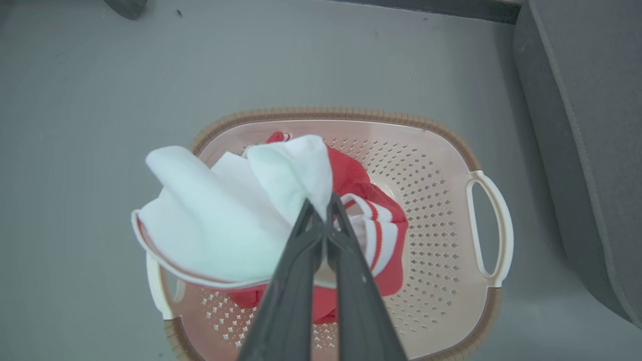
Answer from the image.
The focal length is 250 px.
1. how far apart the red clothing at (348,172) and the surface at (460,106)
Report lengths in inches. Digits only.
11.8
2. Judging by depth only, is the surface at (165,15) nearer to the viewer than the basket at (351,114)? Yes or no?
no
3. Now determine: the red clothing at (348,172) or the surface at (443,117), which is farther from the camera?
surface at (443,117)
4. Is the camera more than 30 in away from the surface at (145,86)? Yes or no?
no
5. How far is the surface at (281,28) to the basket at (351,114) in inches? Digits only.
11.5
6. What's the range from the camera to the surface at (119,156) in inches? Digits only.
13.6
